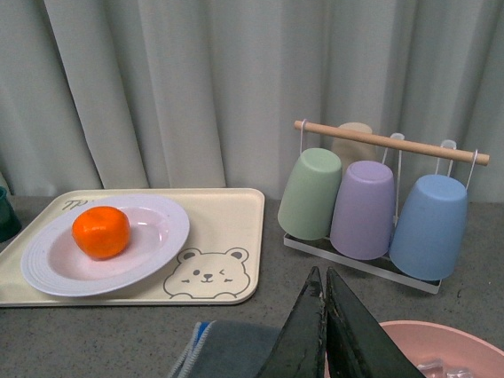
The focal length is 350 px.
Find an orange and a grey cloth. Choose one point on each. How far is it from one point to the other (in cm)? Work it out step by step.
Orange: pixel (101, 228), depth ≈ 48.3 cm
Grey cloth: pixel (225, 352), depth ≈ 36.9 cm
Offset across the image ≈ 22.5 cm
Depth offset = 48.3 - 36.9 = 11.4 cm
Straight-line distance = √(offset across the image² + depth offset²) = √(22.5² + 11.4²) = 25.2 cm
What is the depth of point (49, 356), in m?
0.387
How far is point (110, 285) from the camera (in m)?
0.427
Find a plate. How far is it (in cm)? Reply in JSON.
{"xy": [54, 265], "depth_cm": 47.2}
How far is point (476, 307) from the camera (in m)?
0.442
